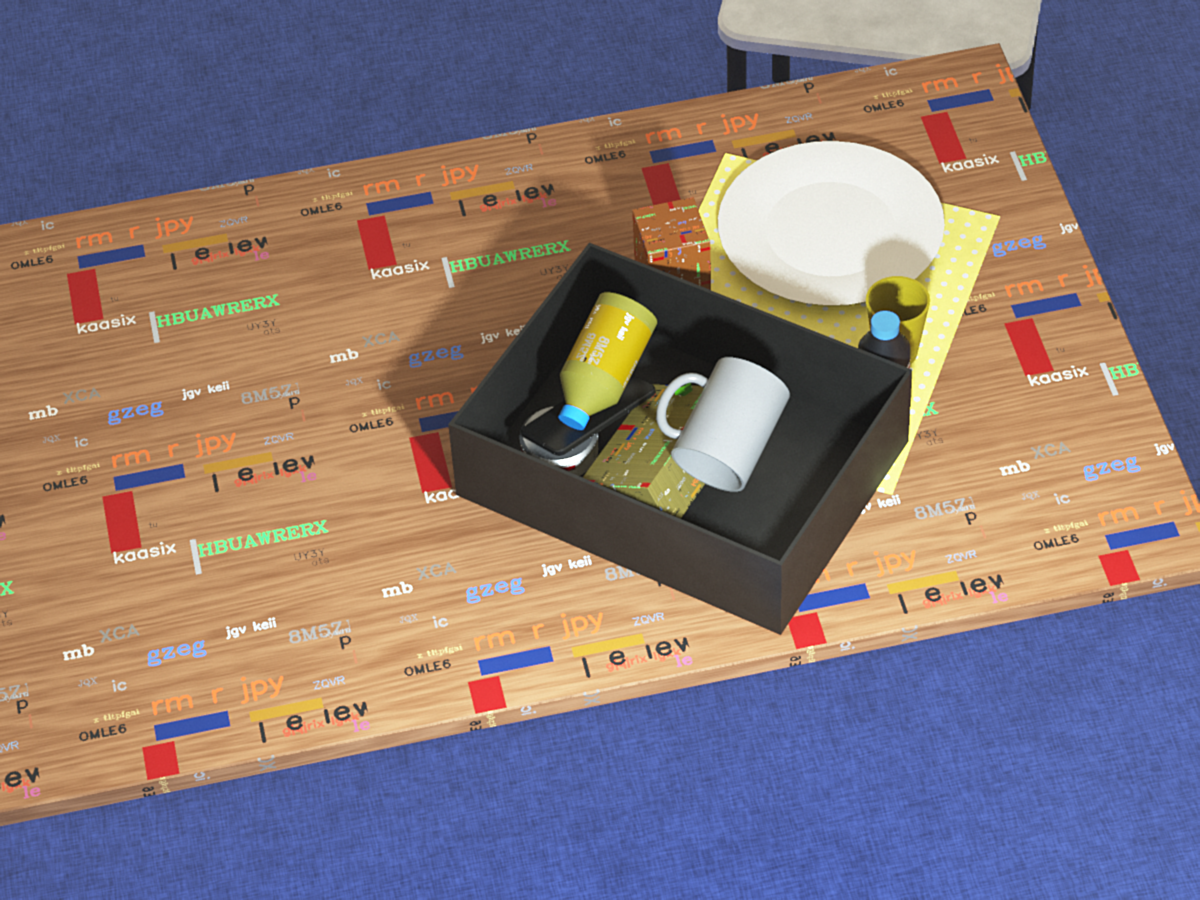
- What depth would a depth sensor at the camera report for the plate @ [829, 221]? No need to be exact. Say it as you would aloud.
- Three hundred eighty-four centimetres.
- From the bottle @ [604, 357], how far is the mug @ [725, 422]? No need to be exact. Say it as you would aloud.
- Seventeen centimetres.
- What's the camera depth reading for the bottle @ [604, 357]? No need to be exact. Say it as you would aloud.
- Three hundred fifty-four centimetres.
- please estimate depth for point [756, 75]
No need to be exact. Say it as you would aloud.
- Five hundred twenty-one centimetres.
- From where the camera is, is point [741, 688] the more distant one compared to the mug @ [725, 422]? True or false?
- True.
- Estimate depth: point [503, 707]. No need to be exact. Say it as you would aloud.
- Three hundred forty-three centimetres.
- Roughly how far is the plate @ [829, 221] from point [669, 417] in the actual scene? No need to be exact. Say it as you would aloud.
- Forty-two centimetres.
